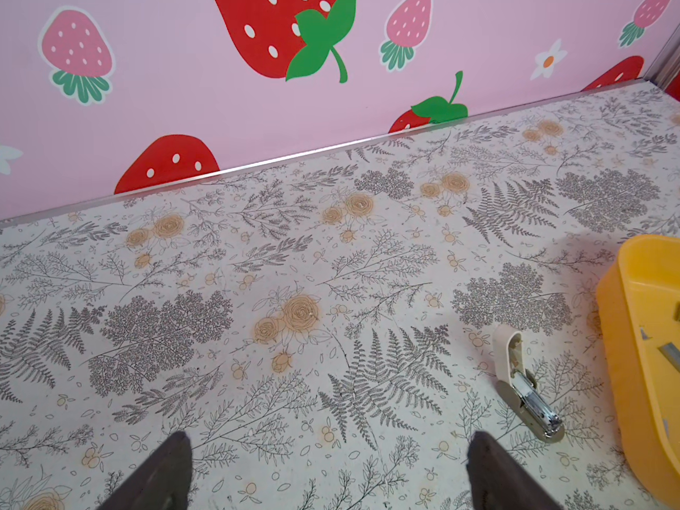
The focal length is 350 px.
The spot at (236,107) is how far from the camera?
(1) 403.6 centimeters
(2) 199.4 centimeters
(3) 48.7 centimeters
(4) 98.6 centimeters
3
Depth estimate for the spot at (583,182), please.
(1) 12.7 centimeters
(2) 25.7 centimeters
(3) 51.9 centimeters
3
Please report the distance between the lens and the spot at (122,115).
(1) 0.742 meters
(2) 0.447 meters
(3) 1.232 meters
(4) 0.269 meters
2
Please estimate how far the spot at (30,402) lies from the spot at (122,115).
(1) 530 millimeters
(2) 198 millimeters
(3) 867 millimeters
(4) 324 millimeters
4
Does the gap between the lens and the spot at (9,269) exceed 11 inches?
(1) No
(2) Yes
2
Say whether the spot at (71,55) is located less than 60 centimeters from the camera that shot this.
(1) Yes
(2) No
1
